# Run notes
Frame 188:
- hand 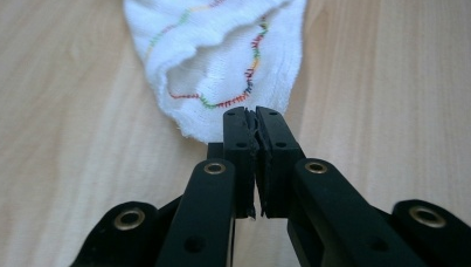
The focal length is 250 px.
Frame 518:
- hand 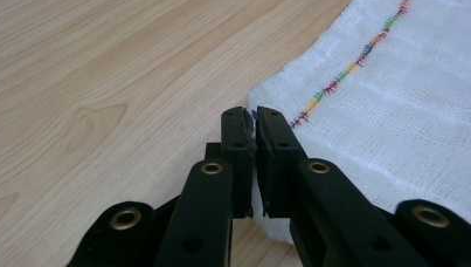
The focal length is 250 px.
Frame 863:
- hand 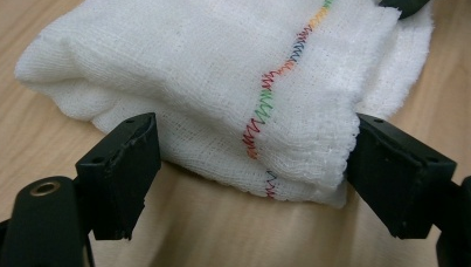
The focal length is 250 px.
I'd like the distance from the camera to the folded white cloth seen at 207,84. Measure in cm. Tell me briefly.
The folded white cloth seen at 207,84 sits about 7.9 centimeters away.

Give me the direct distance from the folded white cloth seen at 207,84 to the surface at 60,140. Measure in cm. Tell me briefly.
They're about 7.4 centimeters apart.

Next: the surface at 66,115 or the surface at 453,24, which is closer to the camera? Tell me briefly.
the surface at 66,115

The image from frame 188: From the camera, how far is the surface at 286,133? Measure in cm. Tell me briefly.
9.3 centimeters or so.

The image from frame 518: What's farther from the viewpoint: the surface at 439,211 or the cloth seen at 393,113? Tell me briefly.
The cloth seen at 393,113, by depth.

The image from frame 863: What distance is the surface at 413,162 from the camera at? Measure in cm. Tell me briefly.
That's 6.2 centimeters.

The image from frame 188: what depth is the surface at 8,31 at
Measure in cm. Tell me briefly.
Close to 18.2 centimeters.

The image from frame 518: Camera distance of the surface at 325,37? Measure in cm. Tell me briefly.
Its depth is about 16.6 centimeters.

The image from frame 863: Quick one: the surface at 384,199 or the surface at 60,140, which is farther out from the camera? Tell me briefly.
The surface at 60,140 is the more distant one.

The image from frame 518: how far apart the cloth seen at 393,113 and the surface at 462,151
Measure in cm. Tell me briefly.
They're about 3.9 centimeters apart.

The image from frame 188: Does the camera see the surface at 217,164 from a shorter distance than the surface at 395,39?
Yes.

